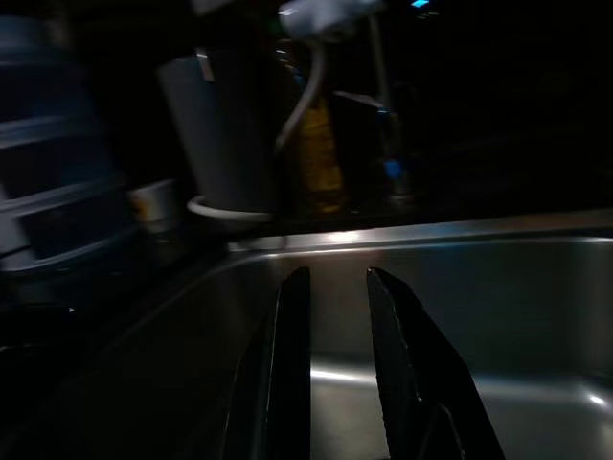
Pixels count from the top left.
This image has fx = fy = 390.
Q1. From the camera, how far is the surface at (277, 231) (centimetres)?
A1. 52.7

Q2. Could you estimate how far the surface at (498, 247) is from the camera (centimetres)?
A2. 39.1

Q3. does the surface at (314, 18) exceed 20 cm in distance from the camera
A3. yes

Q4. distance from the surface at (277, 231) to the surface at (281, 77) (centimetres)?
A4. 20.4

